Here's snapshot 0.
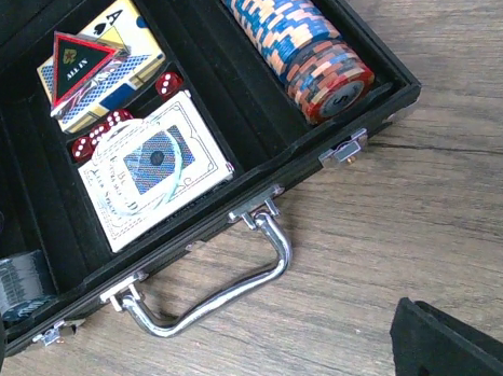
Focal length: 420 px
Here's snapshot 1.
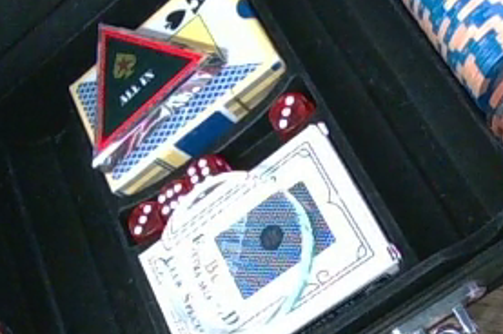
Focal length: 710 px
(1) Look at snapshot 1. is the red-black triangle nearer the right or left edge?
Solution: Left.
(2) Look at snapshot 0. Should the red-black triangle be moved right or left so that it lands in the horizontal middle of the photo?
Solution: Right.
